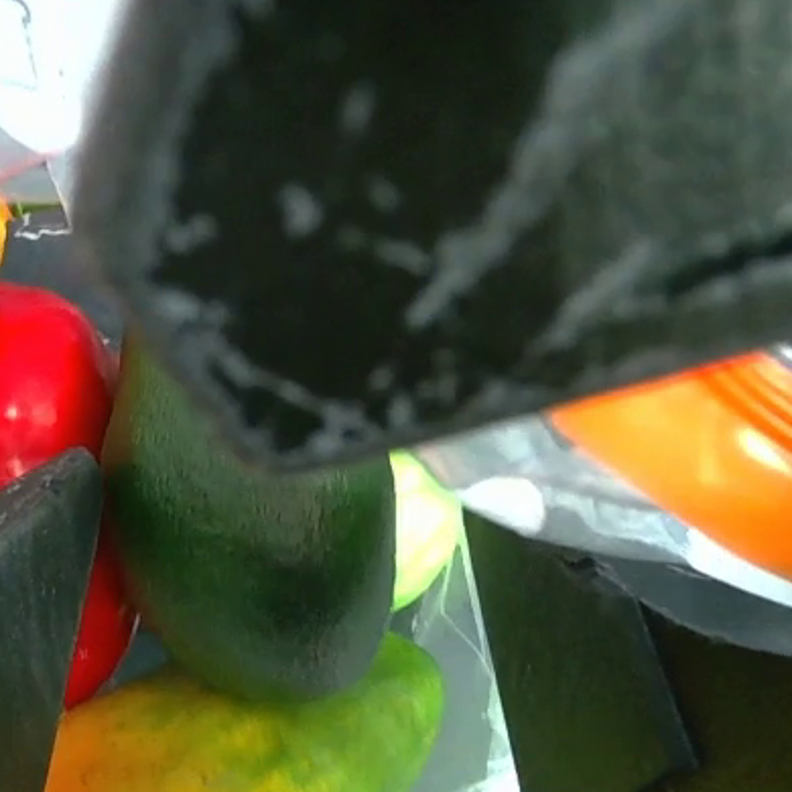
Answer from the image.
Q1. am I lined up on the red pepper at pixel (23, 368) to within 0.028 metres
A1. no

Q2. Could you estimate how far the red pepper at pixel (23, 368) is from the camera (meters)? Roughly is fine. Tell me briefly.
A2. Looking through the camera, the red pepper at pixel (23, 368) is about 0.17 metres away.

